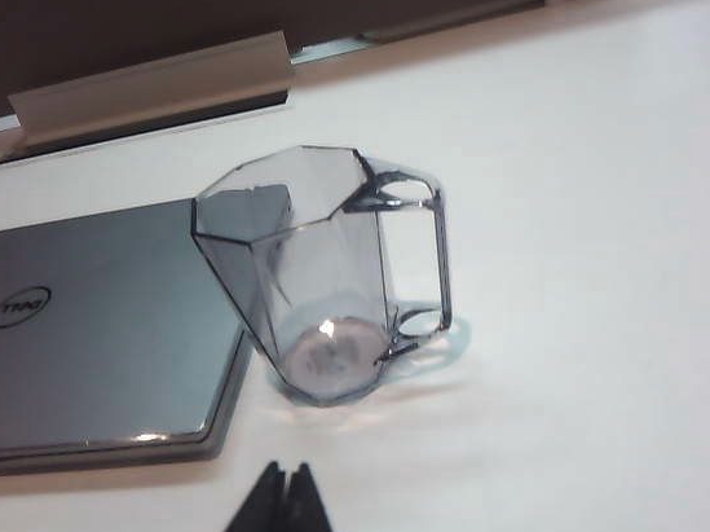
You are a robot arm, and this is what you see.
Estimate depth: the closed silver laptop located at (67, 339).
about 33.8 centimetres
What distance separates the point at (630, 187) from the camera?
about 37.1 centimetres
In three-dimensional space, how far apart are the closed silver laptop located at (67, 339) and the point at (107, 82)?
about 49.5 centimetres
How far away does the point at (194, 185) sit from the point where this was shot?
about 52.3 centimetres
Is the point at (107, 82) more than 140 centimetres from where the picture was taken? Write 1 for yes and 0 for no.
0
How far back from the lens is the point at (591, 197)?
about 37.1 centimetres
